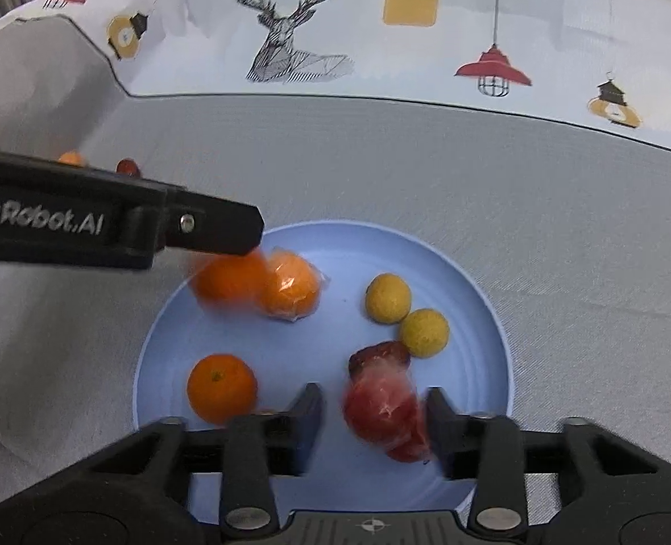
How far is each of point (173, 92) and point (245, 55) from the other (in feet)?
0.320

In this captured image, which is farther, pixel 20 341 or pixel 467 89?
pixel 467 89

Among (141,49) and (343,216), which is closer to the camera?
(343,216)

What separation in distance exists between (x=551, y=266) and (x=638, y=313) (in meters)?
0.069

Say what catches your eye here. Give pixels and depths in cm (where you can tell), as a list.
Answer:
- blue plate [488, 315]: 21.2 cm
- dark red date [379, 356]
- blurred red wrapped fruit [384, 410]: 12.8 cm

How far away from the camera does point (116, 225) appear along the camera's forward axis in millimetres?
86

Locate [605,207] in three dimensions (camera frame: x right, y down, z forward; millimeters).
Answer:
(210, -54, 281)

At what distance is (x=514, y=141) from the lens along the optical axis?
0.338 metres

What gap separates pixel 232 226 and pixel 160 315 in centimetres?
11.4

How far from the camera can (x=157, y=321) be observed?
0.232 m

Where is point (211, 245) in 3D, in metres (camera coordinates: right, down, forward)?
(-0.043, -0.010, 0.144)

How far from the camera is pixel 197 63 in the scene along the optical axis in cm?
47.7

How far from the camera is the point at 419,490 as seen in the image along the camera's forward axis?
181 mm

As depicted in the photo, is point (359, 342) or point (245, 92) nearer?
point (359, 342)

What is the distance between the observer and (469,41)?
403 millimetres

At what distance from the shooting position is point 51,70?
0.339m

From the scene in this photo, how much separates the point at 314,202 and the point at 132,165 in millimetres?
182

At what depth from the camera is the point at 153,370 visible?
22.1cm
